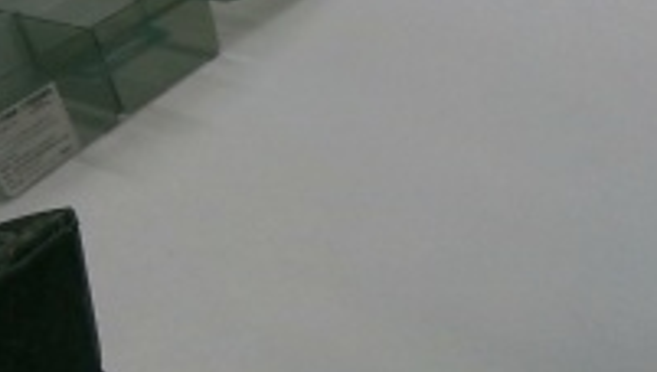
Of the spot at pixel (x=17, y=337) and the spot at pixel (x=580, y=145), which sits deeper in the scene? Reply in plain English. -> The more distant is the spot at pixel (x=580, y=145).
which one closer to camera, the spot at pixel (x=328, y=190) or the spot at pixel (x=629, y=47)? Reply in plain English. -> The spot at pixel (x=328, y=190) is closest.
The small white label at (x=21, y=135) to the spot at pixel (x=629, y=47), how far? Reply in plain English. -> Best guess: 0.239 m.
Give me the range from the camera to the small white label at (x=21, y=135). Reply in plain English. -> Around 0.268 m.
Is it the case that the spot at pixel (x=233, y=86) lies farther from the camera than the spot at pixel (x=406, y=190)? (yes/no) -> Yes
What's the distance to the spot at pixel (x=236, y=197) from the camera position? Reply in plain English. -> Depth: 0.253 m.
